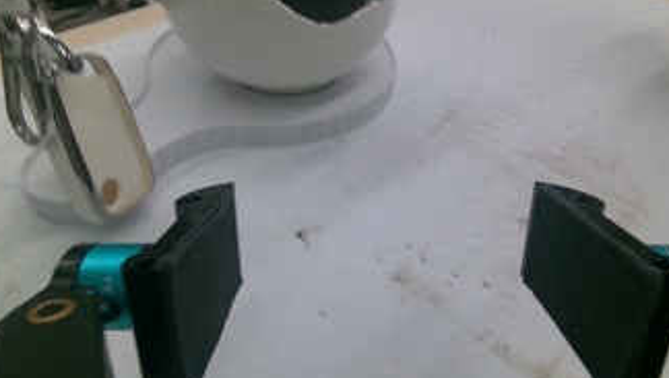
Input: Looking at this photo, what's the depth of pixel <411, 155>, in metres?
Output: 0.266 m
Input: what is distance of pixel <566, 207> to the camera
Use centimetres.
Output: 9.5 cm
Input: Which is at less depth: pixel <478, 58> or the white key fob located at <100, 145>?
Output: the white key fob located at <100, 145>
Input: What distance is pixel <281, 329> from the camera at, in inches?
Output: 7.1 in
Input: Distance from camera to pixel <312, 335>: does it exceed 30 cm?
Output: nope
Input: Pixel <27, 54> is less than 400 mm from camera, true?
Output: yep
